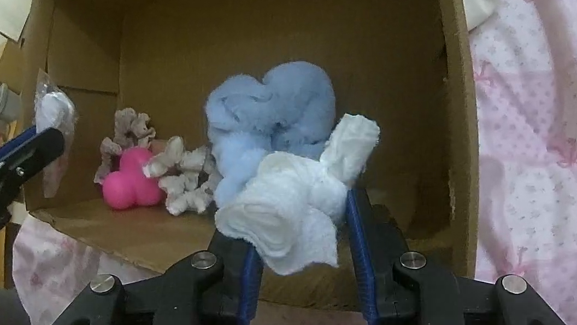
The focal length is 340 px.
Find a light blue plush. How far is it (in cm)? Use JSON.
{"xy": [270, 110], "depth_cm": 16.9}
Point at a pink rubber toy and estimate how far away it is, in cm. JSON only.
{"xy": [133, 177], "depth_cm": 21.2}
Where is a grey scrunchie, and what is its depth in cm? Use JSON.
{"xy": [184, 174], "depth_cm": 21.9}
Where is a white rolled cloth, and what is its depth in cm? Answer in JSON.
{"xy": [303, 199], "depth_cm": 10.6}
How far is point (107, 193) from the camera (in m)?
0.207
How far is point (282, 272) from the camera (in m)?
0.091
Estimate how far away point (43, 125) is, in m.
0.160
